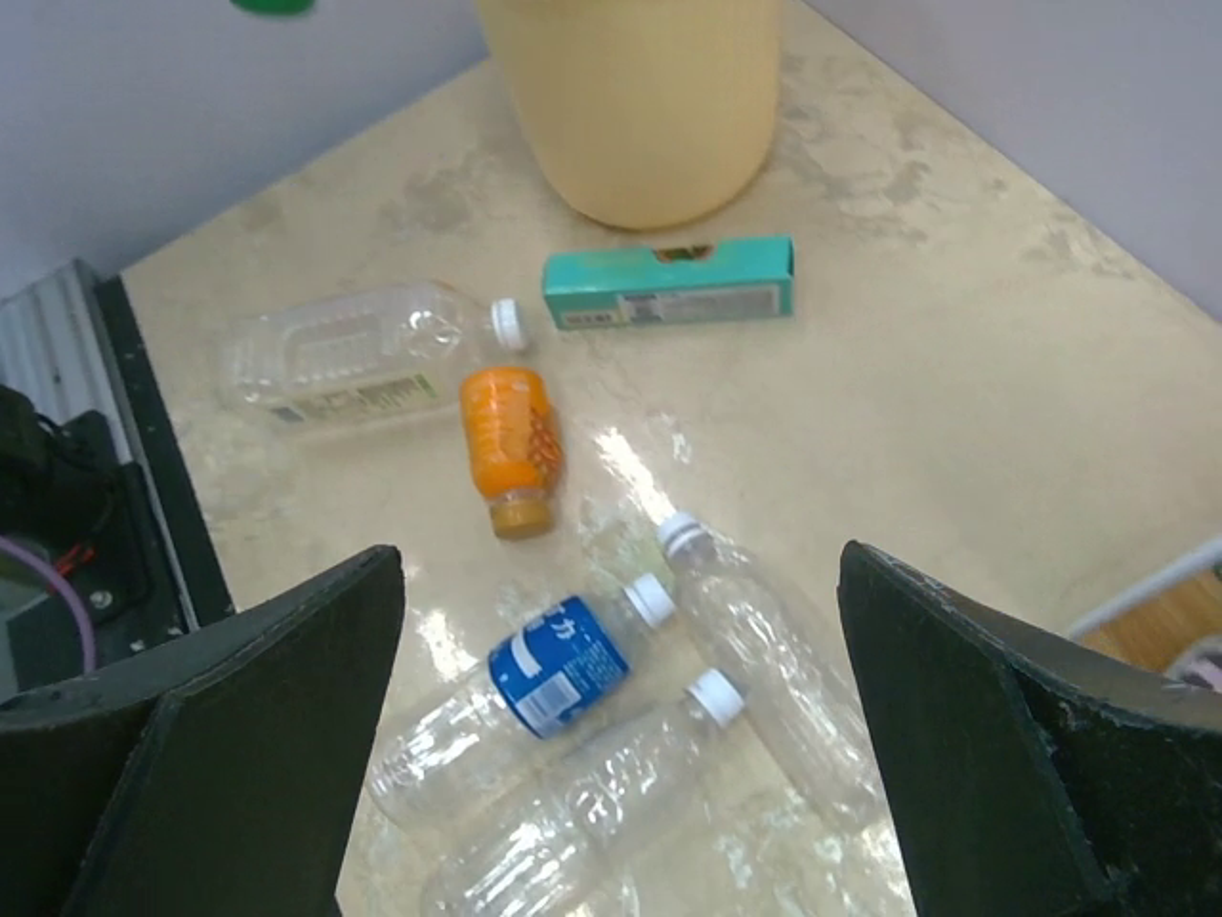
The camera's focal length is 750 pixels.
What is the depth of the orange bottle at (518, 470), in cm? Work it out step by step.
Actual size ≈ 12.1 cm
Edge pixels: (501, 366), (529, 536)
Size in the image = √((529 − 501)² + (536 − 366)²) = 172 px
Depth = focal length × actual size / size in the image = 750 × 12.1 / 172 = 52.8 cm
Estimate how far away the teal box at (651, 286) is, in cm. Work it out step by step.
Actual size ≈ 18.3 cm
Edge pixels: (545, 295), (792, 275)
Size in the image = √((792 − 545)² + (295 − 275)²) = 248 px
Depth = focal length × actual size / size in the image = 750 × 18.3 / 248 = 55.3 cm
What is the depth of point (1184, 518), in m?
0.468
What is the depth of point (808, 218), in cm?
61.4
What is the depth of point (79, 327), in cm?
70.9
